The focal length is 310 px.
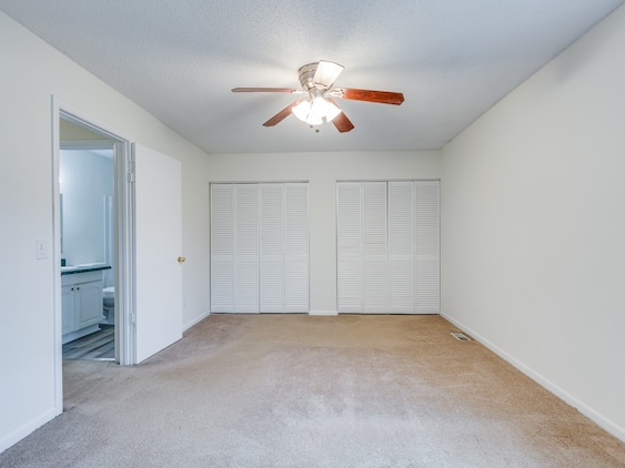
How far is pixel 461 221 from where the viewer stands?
3.87m

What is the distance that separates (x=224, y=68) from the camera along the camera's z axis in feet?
7.38

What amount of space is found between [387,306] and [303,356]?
77.5 inches

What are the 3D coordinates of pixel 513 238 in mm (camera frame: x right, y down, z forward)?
(1754, 43, 2767)

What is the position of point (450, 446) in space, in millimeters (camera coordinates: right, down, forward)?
(753, 1166, 1727)

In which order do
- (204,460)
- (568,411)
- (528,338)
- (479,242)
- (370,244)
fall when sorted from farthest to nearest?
1. (370,244)
2. (479,242)
3. (528,338)
4. (568,411)
5. (204,460)

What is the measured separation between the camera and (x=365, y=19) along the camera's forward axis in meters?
1.77

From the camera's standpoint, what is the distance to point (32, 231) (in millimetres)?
1838

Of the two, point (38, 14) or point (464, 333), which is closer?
point (38, 14)

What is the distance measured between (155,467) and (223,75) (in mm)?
2507

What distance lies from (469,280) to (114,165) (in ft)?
12.7

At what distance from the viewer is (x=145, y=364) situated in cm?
279

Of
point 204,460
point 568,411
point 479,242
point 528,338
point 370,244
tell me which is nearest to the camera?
point 204,460

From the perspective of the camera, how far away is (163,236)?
10.3 feet

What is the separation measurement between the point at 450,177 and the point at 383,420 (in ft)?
10.8

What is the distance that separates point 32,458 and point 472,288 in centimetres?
386

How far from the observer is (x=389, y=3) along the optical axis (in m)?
1.66

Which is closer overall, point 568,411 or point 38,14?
point 38,14

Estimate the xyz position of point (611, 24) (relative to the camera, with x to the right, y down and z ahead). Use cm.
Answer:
(169, -119, 181)

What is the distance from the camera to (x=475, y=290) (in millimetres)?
3492

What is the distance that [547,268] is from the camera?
7.66 feet

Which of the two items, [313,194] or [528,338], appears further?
[313,194]

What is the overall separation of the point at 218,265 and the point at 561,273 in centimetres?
396
